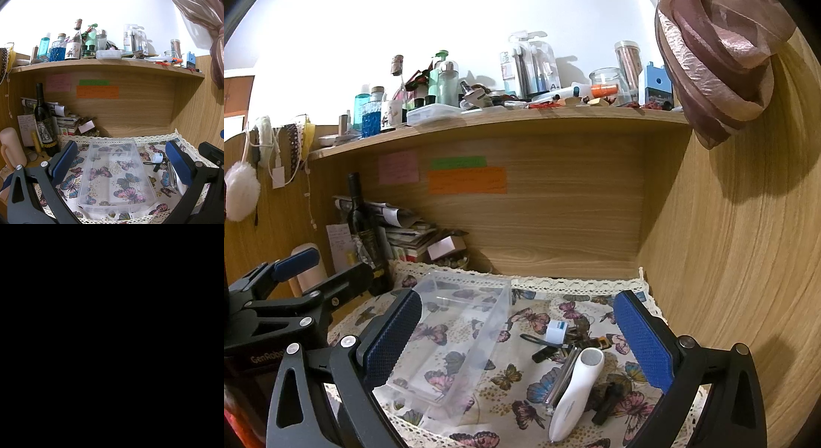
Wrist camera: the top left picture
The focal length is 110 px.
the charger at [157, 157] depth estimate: 33.2 cm
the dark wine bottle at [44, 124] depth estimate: 32.3 cm
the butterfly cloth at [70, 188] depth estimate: 22.9 cm
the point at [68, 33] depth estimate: 41.0 cm
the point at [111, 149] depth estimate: 43.0 cm
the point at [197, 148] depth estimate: 31.9 cm
